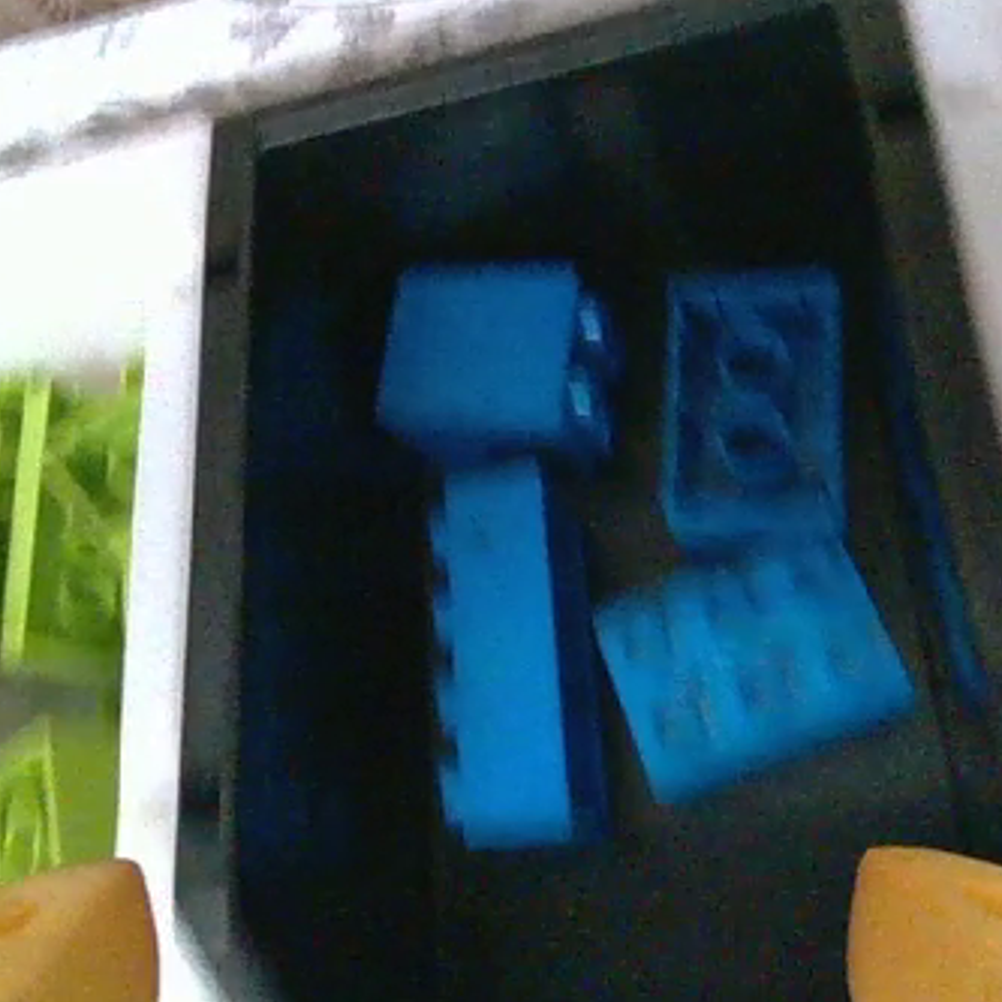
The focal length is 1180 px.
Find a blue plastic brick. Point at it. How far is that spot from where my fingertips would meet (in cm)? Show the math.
Where the fingertips would meet: at (505, 913), depth ≈ 9.3 cm
Blue plastic brick: at (744, 663), depth ≈ 20.6 cm
Ahead = object depth − fingertip depth = 20.6 − 9.3 = 11.3 cm
Right of the fingertips ≈ 4.3 cm
Down from the fingertips ≈ -0.1 cm
Straight-line distance = √(ahead² + right² + down²) = √(11.3² + 4.3² + (-0.1)²) = 12.1 cm
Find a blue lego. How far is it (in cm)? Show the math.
Pixel: (525, 783)
Opposite edges: (492, 468), (529, 848)
Size in the image = √((529 − 492)² + (848 − 468)²) = 382 px
Real size ≈ 6.8 cm
Distance = focal length × real size / size in the image = 1180 × 6.8 / 382 = 21.0 cm
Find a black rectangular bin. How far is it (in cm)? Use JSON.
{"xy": [639, 985], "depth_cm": 21.2}
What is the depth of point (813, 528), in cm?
20.9
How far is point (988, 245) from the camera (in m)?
0.162
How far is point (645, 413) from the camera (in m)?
0.252
